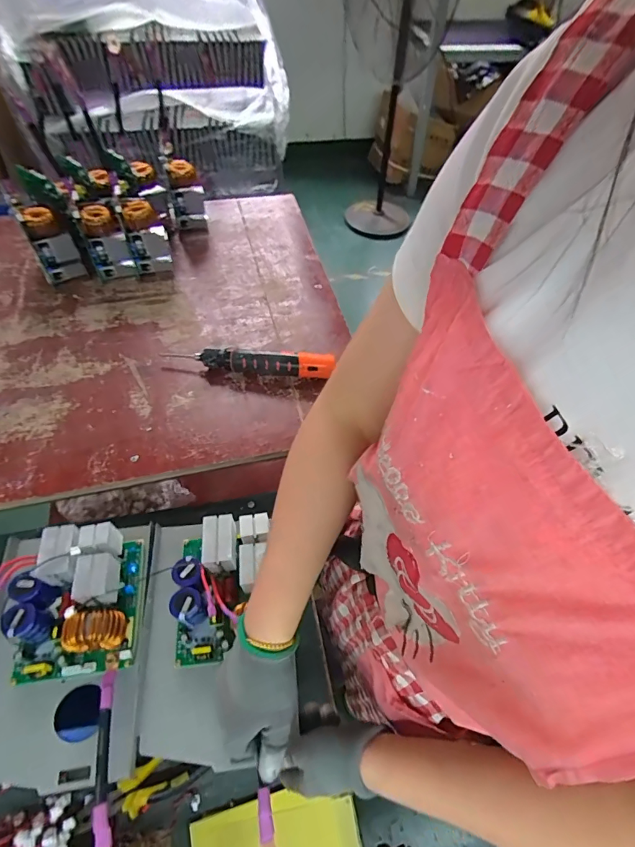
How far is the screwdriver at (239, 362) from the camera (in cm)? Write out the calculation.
Edge pixels: (163, 356), (336, 364)
Actual size across the line of sight ≈ 29.9 cm
Size in pixels = sqrt((336 - 163)^2 + (364 - 356)^2) = 173 px
Focal length ≈ 420 px
Distance = focal length * actual size / size in pixels = 420 * 29.9 / 173 = 72.6 cm
